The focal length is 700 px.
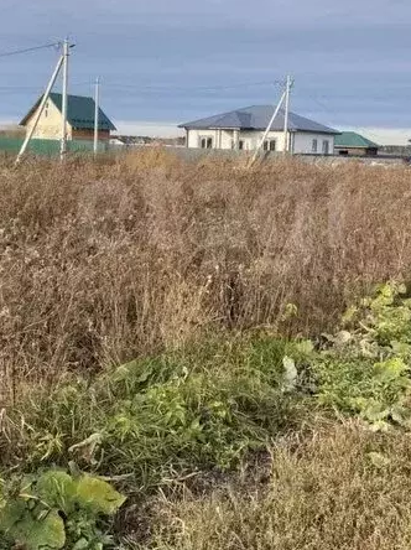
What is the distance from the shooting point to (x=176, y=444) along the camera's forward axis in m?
3.56

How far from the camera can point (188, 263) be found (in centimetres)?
569

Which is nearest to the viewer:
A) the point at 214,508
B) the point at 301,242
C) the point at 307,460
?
the point at 214,508

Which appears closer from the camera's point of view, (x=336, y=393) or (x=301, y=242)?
(x=336, y=393)

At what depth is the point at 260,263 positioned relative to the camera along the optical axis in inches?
229

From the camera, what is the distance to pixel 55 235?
18.7ft

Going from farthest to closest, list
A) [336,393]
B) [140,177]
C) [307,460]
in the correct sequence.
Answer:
[140,177], [336,393], [307,460]

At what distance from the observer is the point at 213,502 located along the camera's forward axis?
9.65ft

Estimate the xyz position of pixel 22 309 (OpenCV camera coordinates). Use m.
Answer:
(-1.10, 0.20, 4.27)

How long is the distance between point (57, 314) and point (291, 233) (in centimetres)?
322

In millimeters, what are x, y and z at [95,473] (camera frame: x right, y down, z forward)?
(-499, 901, 3291)

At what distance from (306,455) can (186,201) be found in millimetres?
6070

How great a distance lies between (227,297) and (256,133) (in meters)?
59.8

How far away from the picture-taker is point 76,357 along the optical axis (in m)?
4.42

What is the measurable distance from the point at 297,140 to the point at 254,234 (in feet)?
200

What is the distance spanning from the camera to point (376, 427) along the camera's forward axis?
12.3 feet

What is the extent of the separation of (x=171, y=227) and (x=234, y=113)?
61.4m

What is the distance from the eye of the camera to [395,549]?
2.63 m

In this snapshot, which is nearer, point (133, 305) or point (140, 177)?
point (133, 305)

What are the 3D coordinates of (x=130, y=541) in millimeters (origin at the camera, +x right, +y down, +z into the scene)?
(-290, 1029, 2817)

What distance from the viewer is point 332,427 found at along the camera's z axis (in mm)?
3853

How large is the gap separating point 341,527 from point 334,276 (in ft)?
13.5

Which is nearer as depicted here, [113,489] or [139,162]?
[113,489]
